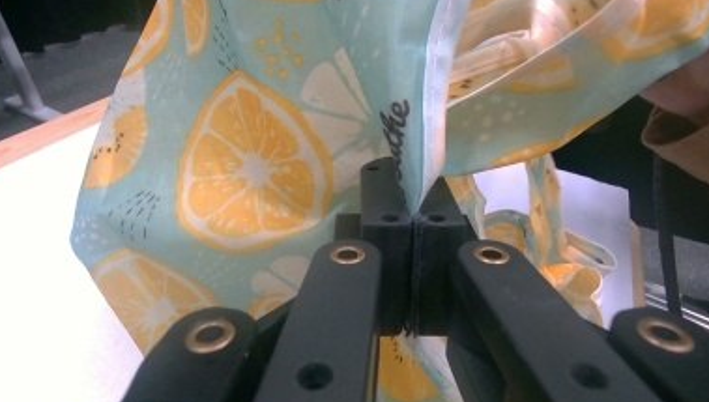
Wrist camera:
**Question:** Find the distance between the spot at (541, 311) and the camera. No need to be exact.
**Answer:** 6 cm

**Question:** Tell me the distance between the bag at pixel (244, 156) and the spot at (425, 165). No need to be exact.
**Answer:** 8 cm

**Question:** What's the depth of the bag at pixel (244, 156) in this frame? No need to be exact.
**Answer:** 15 cm

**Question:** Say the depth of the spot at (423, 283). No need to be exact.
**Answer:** 9 cm

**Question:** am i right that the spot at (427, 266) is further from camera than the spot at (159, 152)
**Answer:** no

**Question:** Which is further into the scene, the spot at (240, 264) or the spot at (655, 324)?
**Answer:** the spot at (240, 264)

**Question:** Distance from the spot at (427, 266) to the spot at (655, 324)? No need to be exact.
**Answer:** 4 cm

